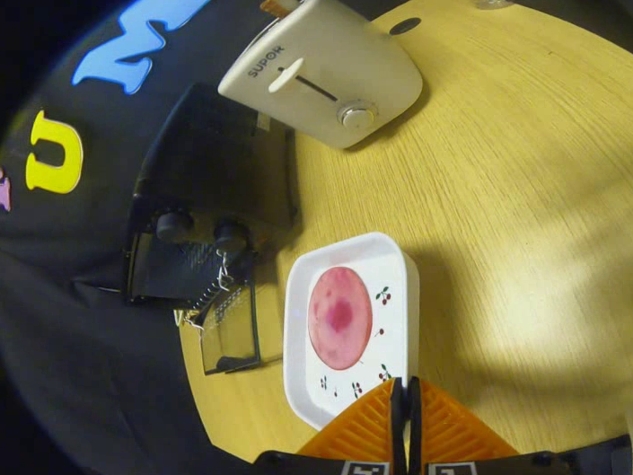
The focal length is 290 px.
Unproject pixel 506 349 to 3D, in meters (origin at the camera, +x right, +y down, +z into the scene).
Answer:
(0.109, 0.077, 0.132)

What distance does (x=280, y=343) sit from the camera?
307mm

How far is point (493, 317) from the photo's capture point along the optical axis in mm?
145

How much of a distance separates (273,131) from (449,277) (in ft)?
1.162

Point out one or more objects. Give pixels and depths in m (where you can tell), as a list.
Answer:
- table (569, 205): 0.123 m
- white toaster (323, 70): 0.204 m
- black toaster oven (214, 196): 0.283 m
- white tray (394, 281)

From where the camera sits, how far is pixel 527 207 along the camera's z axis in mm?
146

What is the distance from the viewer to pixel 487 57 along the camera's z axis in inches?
8.73

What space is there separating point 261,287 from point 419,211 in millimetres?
244

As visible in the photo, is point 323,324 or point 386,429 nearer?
point 386,429

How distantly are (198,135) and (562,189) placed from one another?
0.361 metres

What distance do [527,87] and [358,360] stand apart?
294mm

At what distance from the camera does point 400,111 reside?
9.83 inches

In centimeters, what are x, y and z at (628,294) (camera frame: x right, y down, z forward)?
(16.0, 3.2, 8.1)

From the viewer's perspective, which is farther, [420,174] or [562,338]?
[420,174]

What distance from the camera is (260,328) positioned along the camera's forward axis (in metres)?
0.352

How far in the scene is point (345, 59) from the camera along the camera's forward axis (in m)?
0.199

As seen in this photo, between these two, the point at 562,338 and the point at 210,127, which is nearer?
the point at 562,338

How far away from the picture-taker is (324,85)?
0.218 metres
